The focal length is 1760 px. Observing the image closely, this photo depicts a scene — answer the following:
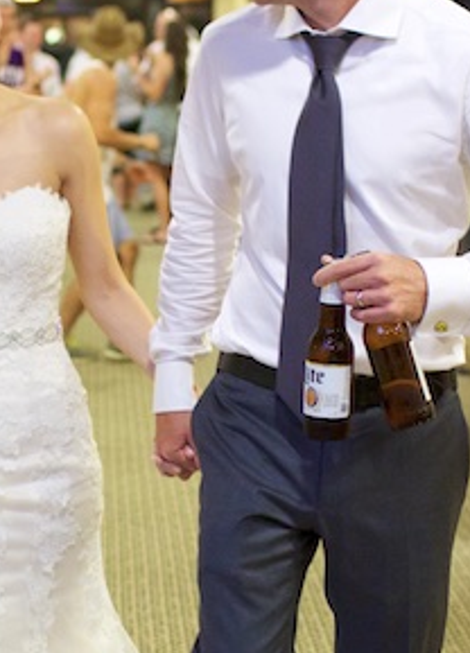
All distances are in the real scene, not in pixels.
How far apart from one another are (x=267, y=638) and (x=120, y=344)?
743mm

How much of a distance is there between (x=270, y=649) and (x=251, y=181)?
70 cm

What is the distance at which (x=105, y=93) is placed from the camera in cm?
963

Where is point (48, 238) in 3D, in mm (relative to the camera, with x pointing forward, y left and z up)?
(3018, 319, 151)

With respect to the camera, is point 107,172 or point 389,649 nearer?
point 389,649

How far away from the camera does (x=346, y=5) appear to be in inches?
99.8

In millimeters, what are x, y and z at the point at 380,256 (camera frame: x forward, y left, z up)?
(2340, -191, 91)

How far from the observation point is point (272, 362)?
8.46 feet

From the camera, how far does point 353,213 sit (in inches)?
99.3

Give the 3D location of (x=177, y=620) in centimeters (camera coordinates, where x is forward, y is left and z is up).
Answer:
(513, 17, -86)

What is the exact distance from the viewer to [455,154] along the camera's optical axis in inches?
98.5

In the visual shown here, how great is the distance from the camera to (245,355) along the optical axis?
103 inches

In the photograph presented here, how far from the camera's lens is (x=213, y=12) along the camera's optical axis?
93.8 feet

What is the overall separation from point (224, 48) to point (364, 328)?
19.7 inches

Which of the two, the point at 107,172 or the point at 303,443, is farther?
the point at 107,172

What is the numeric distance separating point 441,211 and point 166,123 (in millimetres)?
12103

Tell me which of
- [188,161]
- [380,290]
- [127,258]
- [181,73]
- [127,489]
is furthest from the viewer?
[181,73]

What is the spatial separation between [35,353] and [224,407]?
51 cm

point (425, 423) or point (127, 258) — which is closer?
point (425, 423)

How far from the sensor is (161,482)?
6.80 m

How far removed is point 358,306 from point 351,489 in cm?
34

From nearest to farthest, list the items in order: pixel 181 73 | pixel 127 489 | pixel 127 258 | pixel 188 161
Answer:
pixel 188 161 < pixel 127 489 < pixel 127 258 < pixel 181 73

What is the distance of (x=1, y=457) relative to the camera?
292cm
